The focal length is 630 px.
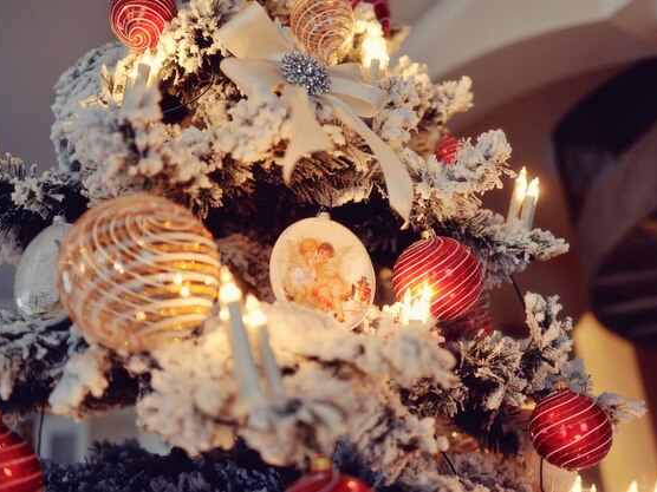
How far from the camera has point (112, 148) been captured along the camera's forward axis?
20.6 inches

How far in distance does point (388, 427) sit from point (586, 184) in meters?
2.76

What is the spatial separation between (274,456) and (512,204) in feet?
1.76

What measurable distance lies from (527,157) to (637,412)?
7.45ft

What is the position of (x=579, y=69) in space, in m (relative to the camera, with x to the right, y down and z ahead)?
(0.60, -0.43, 1.52)

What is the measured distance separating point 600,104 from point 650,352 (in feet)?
4.27

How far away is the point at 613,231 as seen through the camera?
2.49 meters

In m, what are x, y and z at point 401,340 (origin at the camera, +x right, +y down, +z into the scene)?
(0.06, 0.07, 0.50)

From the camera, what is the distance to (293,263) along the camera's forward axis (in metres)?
0.70

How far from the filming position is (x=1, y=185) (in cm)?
71

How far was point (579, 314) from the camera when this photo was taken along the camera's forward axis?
3046 mm

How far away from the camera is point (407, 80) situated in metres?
0.76

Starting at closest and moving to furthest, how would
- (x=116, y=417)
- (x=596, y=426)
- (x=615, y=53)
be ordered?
(x=596, y=426), (x=615, y=53), (x=116, y=417)

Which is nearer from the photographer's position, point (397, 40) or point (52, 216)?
point (52, 216)

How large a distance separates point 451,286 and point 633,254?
226 centimetres

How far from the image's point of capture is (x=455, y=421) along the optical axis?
0.85 metres

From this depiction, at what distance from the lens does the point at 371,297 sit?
73 cm

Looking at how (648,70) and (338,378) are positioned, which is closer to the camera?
(338,378)

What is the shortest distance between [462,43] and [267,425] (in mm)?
1282

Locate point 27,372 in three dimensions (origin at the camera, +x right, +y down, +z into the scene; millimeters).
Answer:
(-273, 115, 575)

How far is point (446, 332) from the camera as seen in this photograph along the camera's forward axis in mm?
945

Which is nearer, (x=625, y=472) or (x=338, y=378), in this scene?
(x=338, y=378)

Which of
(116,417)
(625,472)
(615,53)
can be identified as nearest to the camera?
(615,53)
